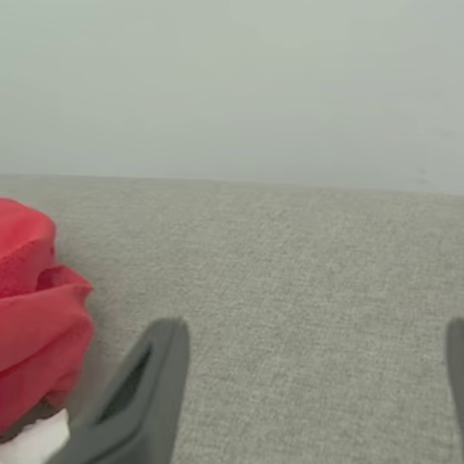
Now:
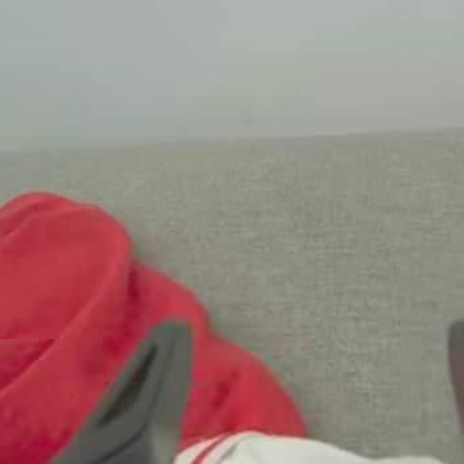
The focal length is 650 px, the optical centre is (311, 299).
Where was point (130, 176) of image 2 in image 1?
[338, 215]
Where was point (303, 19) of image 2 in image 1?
out of view
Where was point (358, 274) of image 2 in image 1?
out of view
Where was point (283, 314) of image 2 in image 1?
out of view
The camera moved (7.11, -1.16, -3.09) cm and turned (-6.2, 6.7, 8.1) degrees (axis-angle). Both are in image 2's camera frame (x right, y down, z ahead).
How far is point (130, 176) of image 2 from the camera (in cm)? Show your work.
Same point in image 1: (338, 215)
Lens distortion: small
Without the rotation = (338, 215) rotated by (6.2, -6.7, -8.1) degrees = (244, 144)
Disparity in x = 244 − 130 = 114 px
Pixels from centre = 244 − 311 = -67 px
Depth = (focal length × move right − pixels from centre × move ahead) / disparity = (650 × 7.11 − (-67) × (-3.09)) / 114 = (4621.5 − 207.03) / 114 = 4414.47 / 114 = 38.7 cm
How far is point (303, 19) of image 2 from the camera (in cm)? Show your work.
Same point in image 1: out of view, so can't triangulate
Estimated depth ≈ 51.7 cm
